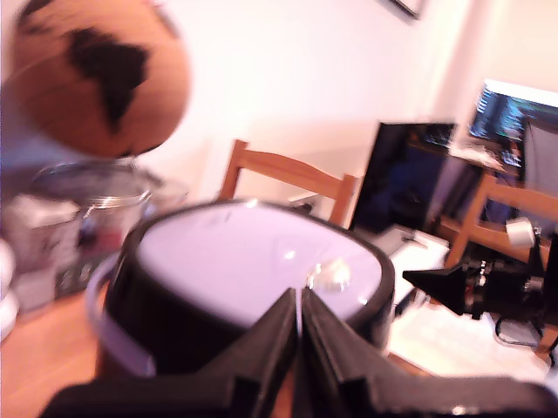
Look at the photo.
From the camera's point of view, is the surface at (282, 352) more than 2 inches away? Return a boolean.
true
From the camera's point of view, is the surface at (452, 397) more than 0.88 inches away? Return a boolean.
true
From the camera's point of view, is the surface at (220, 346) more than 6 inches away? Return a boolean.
true
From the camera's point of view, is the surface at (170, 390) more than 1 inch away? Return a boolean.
true
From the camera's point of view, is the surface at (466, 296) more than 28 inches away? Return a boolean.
false
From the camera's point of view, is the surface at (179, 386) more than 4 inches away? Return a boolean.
false
